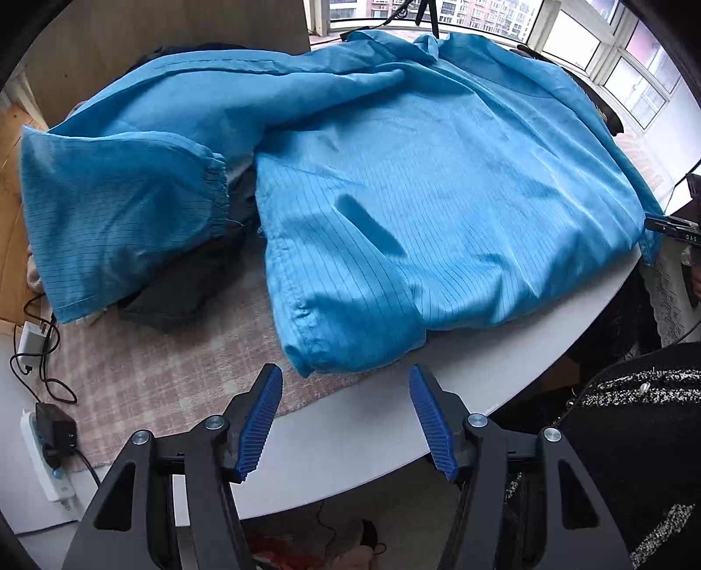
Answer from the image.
the depth at point 288,143 in inches? Reply in plain English.
Approximately 9.7 inches.
Pick the nearer of point 215,298 and point 315,429. Reply in plain English.
Pretty sure it's point 315,429.
Compared with point 466,149, is point 146,471 farther from the camera?
no
Point 225,298 is how far from the camera in inches? Reply in plain English.
Point 225,298 sits about 9.1 inches away.
Give the depth of point 474,166 relative to the camera. (in inches) Reply in plain English.
Looks like 9.8 inches.
